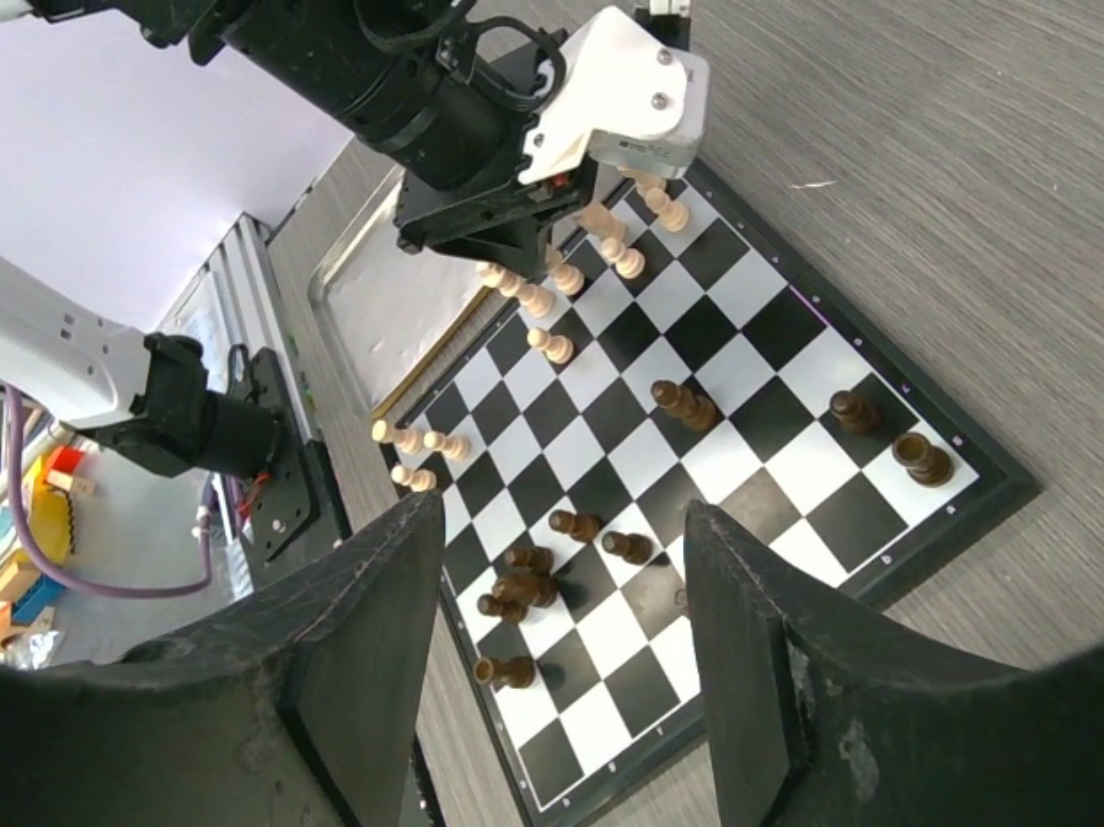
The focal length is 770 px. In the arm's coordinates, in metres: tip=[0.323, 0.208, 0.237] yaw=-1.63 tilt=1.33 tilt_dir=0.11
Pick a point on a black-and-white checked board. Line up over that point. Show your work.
Black-and-white checked board: pixel (728, 320)
Spot straight below the gripper: (877, 640)
Gap right in the picture ≈ -0.045 m
Gap up in the picture ≈ 0.160 m
Picture right, in the arm's axes = (cos(yaw), sin(yaw)) = (cos(-1.63), sin(-1.63)) = (-0.059, -0.998)
Picture up, in the arm's axes = (-sin(yaw), cos(yaw)) = (0.998, -0.059)
Move = gap right · picture right + gap up · picture up = -0.045 · (-0.059, -0.998) + 0.160 · (0.998, -0.059) = (0.162, 0.035) m
Goal = tip + move = (0.323, 0.208) + (0.162, 0.035) = (0.485, 0.243) m
Distance to move = √(0.162² + 0.035²) = 0.166 m
Lined up to begin with (within 0.02 m)? 0.166 ≥ 0.02, so no
